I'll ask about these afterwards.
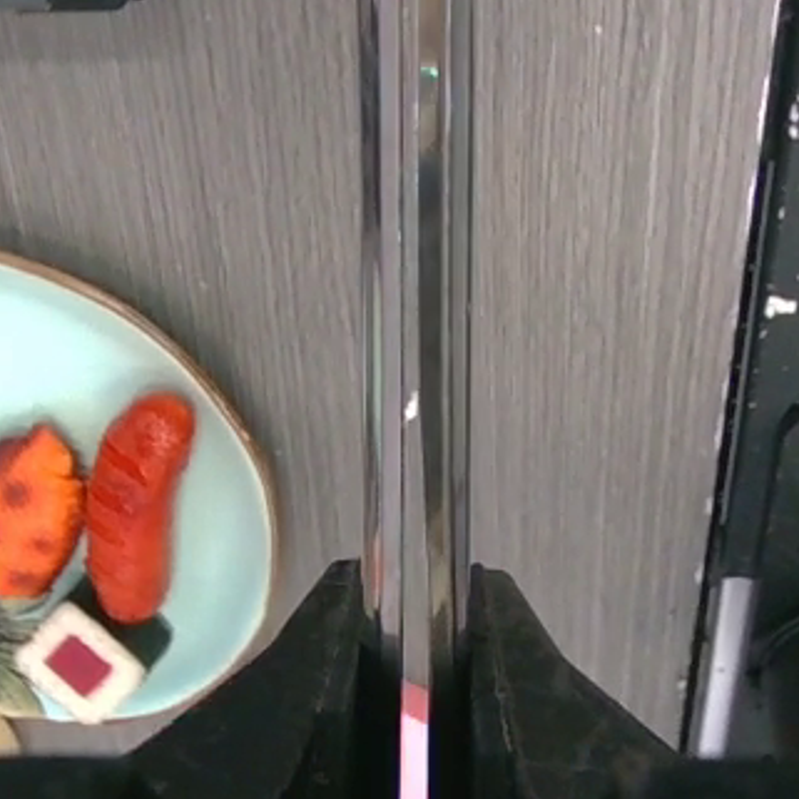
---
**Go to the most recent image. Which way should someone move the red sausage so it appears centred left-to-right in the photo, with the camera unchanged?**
right

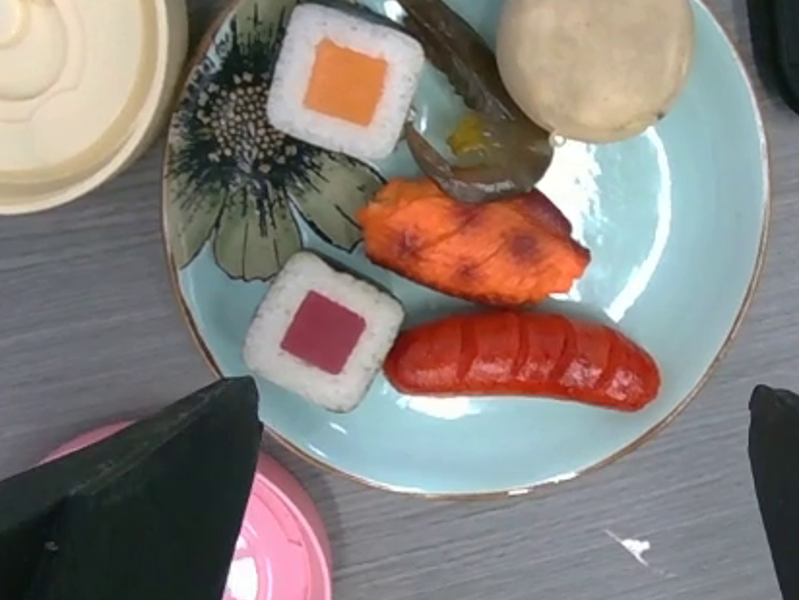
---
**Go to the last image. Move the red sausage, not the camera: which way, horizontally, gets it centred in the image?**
left

